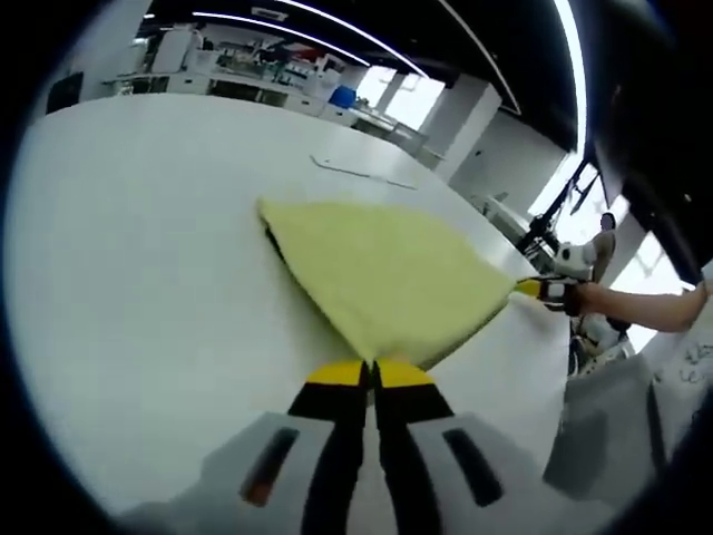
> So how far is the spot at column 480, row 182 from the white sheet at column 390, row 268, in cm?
Looks like 542.0 centimeters.
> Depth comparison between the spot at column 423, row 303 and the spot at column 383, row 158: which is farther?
The spot at column 383, row 158 lies farther out.
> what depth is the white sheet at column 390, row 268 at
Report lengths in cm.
I'd say 24.0 centimeters.
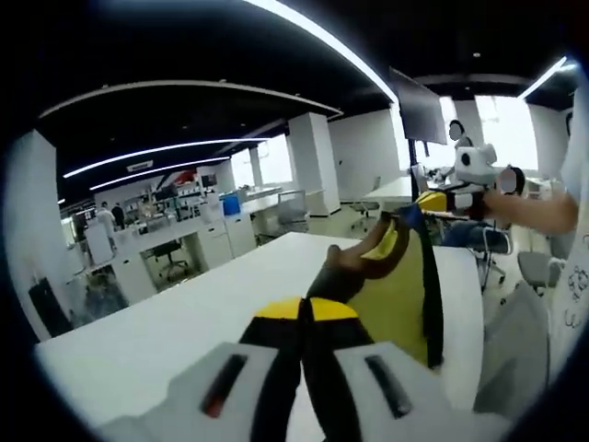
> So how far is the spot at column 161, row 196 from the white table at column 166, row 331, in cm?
Looks like 612.0 centimeters.
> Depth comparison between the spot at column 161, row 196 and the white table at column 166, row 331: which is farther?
The spot at column 161, row 196 lies farther out.
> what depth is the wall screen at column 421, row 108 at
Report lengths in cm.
I'd say 78.6 centimeters.
